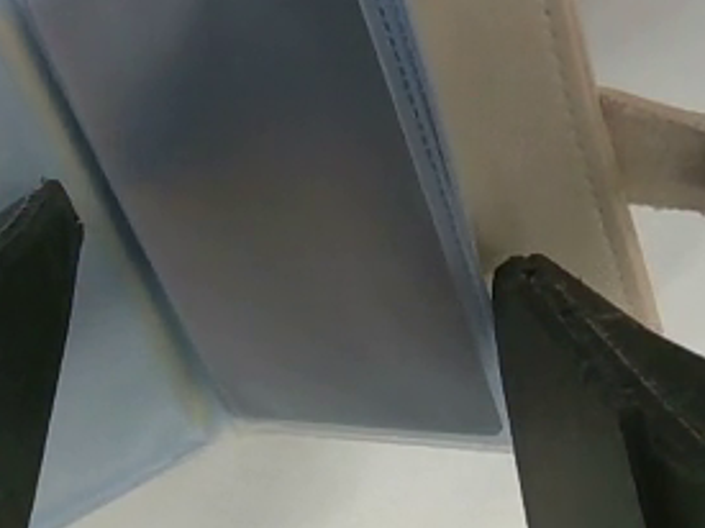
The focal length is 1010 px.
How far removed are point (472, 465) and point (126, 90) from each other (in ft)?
0.404

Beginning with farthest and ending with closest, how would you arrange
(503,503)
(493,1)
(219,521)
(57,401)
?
(503,503) → (219,521) → (57,401) → (493,1)

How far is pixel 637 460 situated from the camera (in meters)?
0.087

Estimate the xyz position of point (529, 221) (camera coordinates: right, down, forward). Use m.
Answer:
(0.024, -0.006, 0.139)

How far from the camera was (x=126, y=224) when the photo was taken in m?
0.164

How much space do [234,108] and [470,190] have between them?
0.114 ft

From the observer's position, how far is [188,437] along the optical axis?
19.1 centimetres

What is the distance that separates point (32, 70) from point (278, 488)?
0.335 feet

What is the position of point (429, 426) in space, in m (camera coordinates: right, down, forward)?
(0.012, 0.026, 0.165)

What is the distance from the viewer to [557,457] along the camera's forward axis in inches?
4.50

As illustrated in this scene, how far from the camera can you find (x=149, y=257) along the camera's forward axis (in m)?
0.166

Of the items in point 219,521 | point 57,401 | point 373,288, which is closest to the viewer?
point 373,288

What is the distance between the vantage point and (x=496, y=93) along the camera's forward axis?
0.423 feet

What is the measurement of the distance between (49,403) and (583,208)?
77 millimetres

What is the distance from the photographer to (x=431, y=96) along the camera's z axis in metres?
0.129

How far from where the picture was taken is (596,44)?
19.4 cm

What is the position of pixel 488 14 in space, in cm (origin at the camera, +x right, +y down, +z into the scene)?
(1.7, -3.1, 12.3)

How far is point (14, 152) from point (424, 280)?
0.215ft

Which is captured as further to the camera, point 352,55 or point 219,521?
point 219,521

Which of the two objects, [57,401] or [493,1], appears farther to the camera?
[57,401]

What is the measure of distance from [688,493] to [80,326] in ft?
0.384

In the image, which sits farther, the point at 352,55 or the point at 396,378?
the point at 396,378

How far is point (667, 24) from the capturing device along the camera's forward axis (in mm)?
198
